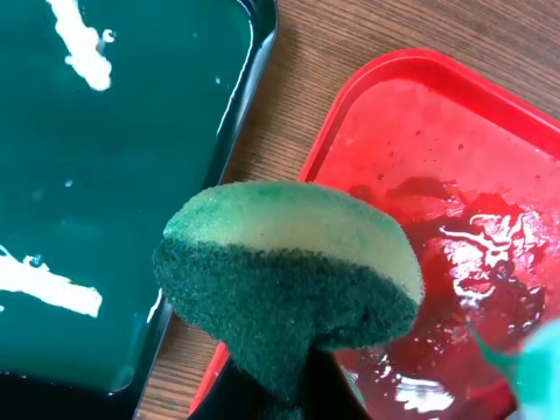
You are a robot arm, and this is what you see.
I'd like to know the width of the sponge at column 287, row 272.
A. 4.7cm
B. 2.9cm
A
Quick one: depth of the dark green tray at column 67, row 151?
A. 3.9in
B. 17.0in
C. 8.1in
C
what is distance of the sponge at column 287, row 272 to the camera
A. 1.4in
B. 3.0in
B
